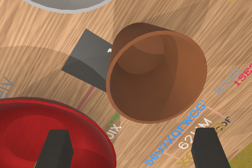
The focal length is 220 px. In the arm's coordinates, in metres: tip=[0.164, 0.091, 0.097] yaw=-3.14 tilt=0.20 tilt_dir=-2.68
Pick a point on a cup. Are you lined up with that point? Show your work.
Cup: pixel (154, 73)
Spot straight below the gripper: (112, 65)
Gap right in the picture ≈ 0.053 m
Gap up in the picture ≈ -0.033 m
Picture right, in the arm's axes = (cos(yaw), sin(yaw)) = (cos(-3.14), sin(-3.14)) = (-1.000, -0.002)
Picture up, in the arm's axes = (-sin(yaw), cos(yaw)) = (0.002, -1.000)
Move = gap right · picture right + gap up · picture up = 0.053 · (-1.000, -0.002) + (-0.033) · (0.002, -1.000) = (-0.053, 0.033) m
Target = tip + move = (0.164, 0.091) + (-0.053, 0.033) = (0.111, 0.124) m
Distance to move = √((-0.053)² + 0.033²) = 0.062 m
Lined up (within 0.02 m)? 0.062 ≥ 0.02, so no
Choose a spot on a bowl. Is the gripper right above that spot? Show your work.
Bowl: pixel (28, 139)
Spot straight below the gripper: (112, 65)
Gap right in the picture ≈ -0.109 m
Gap up in the picture ≈ -0.116 m
Picture right, in the arm's axes = (cos(yaw), sin(yaw)) = (cos(-3.14), sin(-3.14)) = (-1.000, -0.002)
Picture up, in the arm's axes = (-sin(yaw), cos(yaw)) = (0.002, -1.000)
Move = gap right · picture right + gap up · picture up = -0.109 · (-1.000, -0.002) + (-0.116) · (0.002, -1.000) = (0.109, 0.116) m
Target = tip + move = (0.164, 0.091) + (0.109, 0.116) = (0.273, 0.207) m
Distance to move = √(0.109² + 0.116²) = 0.159 m
Lined up (within 0.02 m)? 0.159 ≥ 0.02, so no
